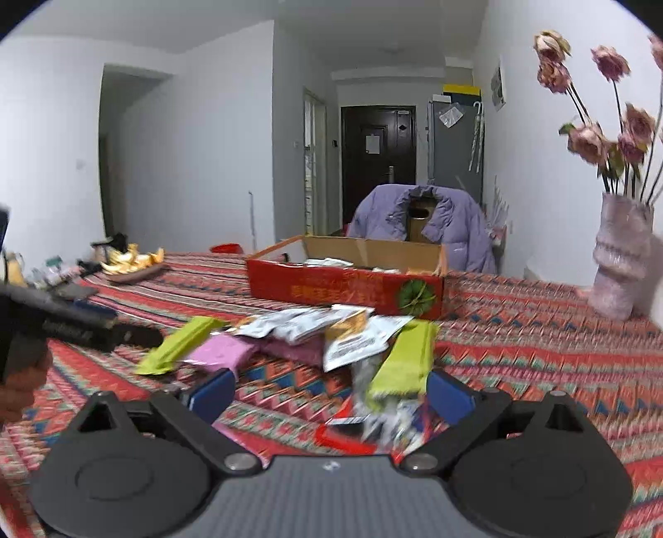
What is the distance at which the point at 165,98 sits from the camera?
2.685 metres

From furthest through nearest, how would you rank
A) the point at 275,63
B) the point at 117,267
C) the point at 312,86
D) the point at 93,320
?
the point at 312,86, the point at 275,63, the point at 117,267, the point at 93,320

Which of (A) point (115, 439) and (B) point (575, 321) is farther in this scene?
(B) point (575, 321)

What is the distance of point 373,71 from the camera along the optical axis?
361.6 cm

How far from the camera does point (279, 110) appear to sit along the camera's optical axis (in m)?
2.642

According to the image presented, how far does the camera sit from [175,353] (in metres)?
0.329

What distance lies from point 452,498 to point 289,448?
21.4 centimetres

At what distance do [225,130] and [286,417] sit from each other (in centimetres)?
320.0

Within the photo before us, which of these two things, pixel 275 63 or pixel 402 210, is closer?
pixel 402 210

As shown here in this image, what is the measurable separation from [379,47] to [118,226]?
4343 millimetres

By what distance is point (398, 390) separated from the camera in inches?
9.56

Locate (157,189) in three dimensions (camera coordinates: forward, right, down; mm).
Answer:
(3172, -2161, -1349)

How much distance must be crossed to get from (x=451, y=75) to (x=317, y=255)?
11.868ft

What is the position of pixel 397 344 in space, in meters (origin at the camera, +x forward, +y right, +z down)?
(0.293, 0.062, 0.044)

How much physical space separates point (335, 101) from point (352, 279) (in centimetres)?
472.7

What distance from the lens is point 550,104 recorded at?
86.4 cm

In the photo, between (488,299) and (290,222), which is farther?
(290,222)

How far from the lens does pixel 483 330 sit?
40.6cm

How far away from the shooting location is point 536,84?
3.108 feet

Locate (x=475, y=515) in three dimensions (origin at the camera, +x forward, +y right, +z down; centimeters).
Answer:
(3.8, 2.4, 3.6)

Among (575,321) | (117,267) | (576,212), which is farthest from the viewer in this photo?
(576,212)

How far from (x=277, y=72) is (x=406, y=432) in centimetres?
326.8

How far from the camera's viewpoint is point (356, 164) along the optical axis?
14.953 feet
